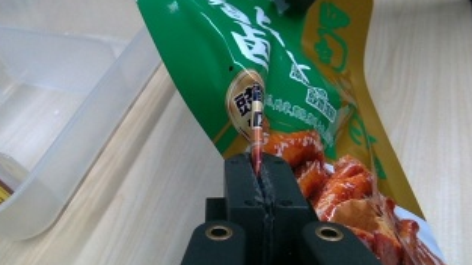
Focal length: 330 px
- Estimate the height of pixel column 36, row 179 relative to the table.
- 4.7 centimeters.
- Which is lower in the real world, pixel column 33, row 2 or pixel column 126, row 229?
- Pixel column 126, row 229.
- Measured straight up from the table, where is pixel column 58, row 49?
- 5.0 centimeters.
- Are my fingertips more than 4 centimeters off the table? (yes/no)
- Yes.
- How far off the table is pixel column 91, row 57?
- 4.7 centimeters.
